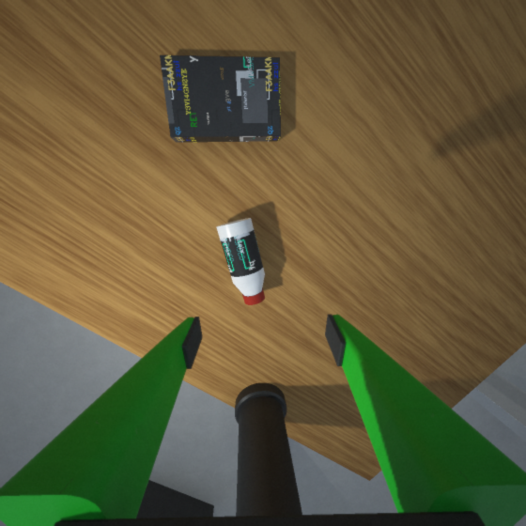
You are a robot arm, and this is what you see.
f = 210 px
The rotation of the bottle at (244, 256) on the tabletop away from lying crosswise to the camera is 76 deg.
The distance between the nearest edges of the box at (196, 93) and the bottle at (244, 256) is 9.4 centimeters.
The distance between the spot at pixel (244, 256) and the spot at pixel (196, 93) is 18.8 centimeters.
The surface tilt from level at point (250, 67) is 0 deg.
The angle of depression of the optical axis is 74 deg.
